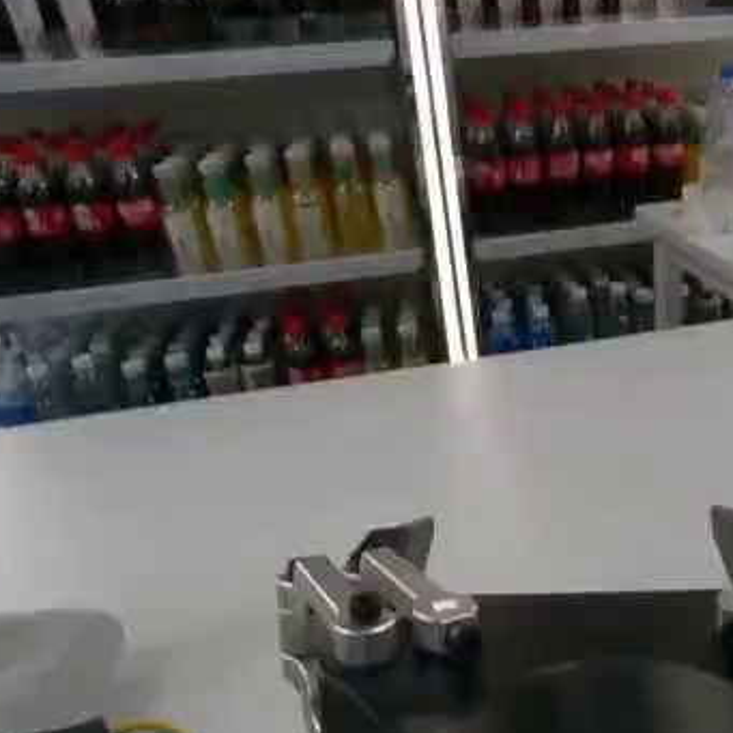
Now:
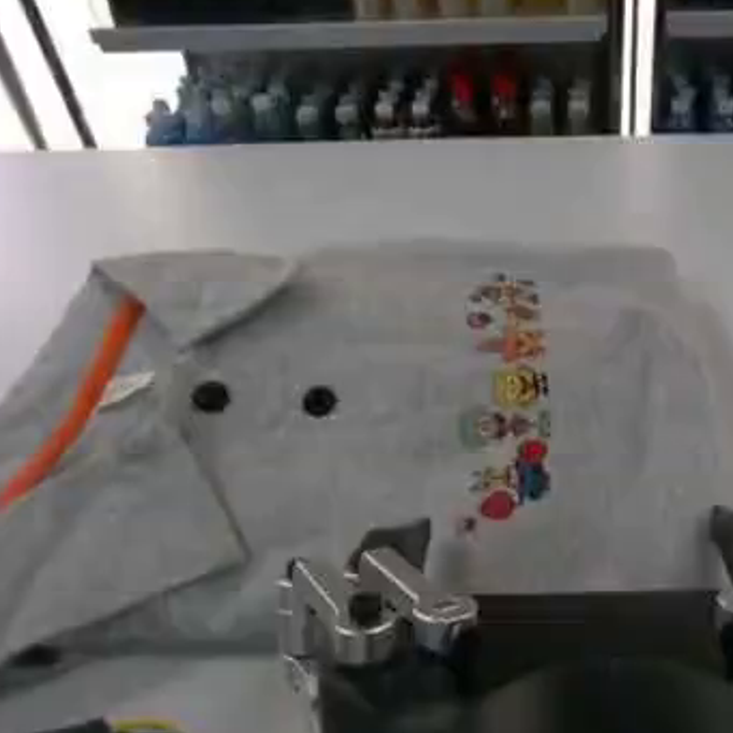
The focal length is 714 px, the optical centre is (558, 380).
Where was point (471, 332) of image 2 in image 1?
hidden
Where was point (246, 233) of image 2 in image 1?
[65, 512]
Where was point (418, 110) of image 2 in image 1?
[250, 350]
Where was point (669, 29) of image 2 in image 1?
[478, 255]
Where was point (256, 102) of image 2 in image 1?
[77, 361]
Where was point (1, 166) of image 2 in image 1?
out of view
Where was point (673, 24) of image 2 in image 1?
[482, 250]
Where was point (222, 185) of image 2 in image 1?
[39, 466]
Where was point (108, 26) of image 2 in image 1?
out of view
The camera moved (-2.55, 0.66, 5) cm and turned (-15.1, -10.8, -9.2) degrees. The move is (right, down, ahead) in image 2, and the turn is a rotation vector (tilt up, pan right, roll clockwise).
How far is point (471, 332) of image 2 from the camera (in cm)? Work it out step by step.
In image 1: hidden, so can't triangulate
Depth by eye ≈ 30.1 cm
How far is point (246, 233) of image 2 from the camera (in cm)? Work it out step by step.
In image 1: (65, 512)
Lens distortion: small
Corrected for the turn = (65, 512) rotated by (15.1, 10.8, 9.2) degrees = (244, 257)
Parallax in y = 257 - 233 = 24 px
Pixels from centre = 257 - 380 = -123 px
Depth = (focal length × move down - pixels from centre × move ahead) / parallax = (714 × 0.66 - (-123) × 5) / 24 = (471.24 - (-615)) / 24 = 1086.24 / 24 = 45.3 cm
